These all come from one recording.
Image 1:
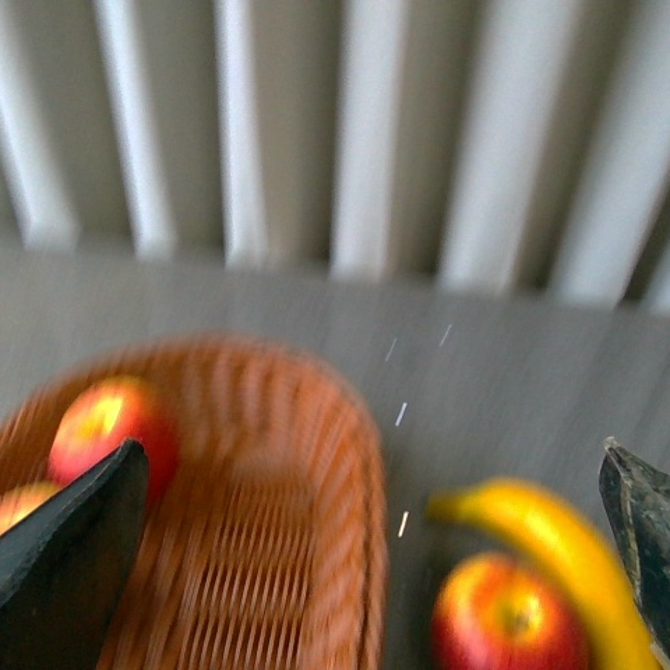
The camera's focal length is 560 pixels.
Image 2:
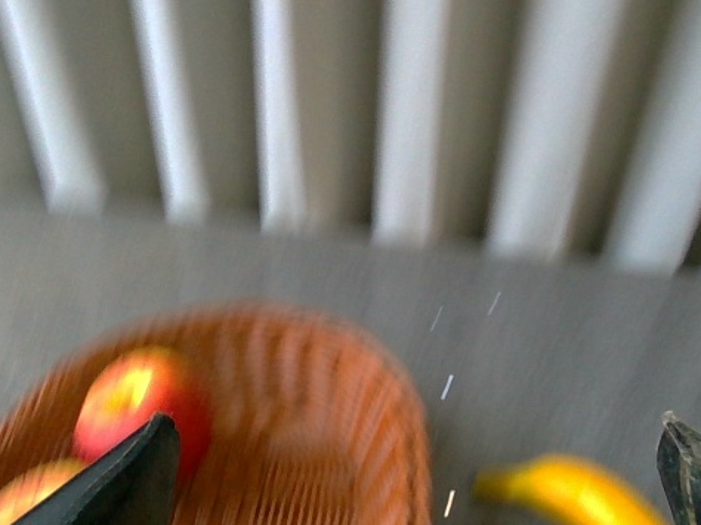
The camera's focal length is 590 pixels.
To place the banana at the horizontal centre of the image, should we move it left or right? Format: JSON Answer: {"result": "left"}
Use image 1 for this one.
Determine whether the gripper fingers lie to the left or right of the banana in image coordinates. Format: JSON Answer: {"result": "left"}
